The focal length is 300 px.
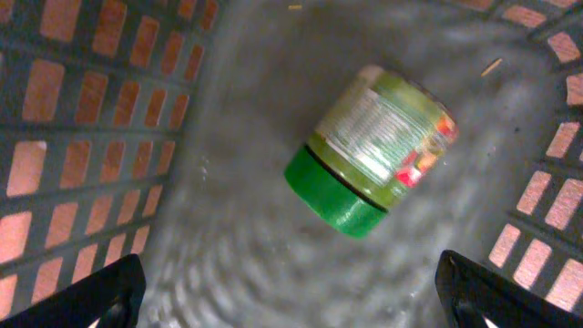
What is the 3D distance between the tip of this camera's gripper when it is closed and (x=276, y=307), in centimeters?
17.2

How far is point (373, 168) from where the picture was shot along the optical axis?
0.498 feet

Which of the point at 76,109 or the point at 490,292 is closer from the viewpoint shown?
the point at 490,292

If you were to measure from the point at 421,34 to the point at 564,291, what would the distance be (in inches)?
6.42

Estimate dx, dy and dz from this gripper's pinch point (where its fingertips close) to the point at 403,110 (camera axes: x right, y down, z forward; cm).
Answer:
(5.6, -6.0, 5.1)

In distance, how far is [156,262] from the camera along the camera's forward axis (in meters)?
0.258

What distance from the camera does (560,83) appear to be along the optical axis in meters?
0.173

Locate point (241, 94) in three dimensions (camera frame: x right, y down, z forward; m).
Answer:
(-0.039, -0.054, 0.230)

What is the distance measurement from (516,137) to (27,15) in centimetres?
26.3

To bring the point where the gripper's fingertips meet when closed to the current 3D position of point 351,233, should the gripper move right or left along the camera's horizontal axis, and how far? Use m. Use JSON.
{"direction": "right", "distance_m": 0.034}

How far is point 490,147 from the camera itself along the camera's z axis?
0.199 meters

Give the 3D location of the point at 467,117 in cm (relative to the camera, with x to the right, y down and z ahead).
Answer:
(11.9, -3.2, 20.0)

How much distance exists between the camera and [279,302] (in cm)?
24.3

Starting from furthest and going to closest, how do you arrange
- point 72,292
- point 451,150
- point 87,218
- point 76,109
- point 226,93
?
point 226,93 → point 451,150 → point 87,218 → point 76,109 → point 72,292

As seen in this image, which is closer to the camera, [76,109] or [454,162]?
[76,109]

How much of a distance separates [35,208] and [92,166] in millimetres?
32

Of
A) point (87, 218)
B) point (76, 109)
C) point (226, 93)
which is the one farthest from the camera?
point (226, 93)

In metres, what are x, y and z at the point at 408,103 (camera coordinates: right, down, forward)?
(0.057, -0.030, 0.146)

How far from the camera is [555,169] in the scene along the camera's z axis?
0.543 feet

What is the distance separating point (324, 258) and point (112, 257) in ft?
0.510

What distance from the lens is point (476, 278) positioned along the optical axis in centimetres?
7.6

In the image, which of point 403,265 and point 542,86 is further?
point 403,265

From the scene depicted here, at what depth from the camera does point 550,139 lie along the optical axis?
0.572ft

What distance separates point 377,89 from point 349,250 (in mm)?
129

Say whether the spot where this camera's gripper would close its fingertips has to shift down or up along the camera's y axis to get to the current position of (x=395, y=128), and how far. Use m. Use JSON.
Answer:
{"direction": "up", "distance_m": 0.051}

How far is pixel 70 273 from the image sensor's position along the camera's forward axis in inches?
7.10

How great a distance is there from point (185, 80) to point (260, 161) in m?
0.080
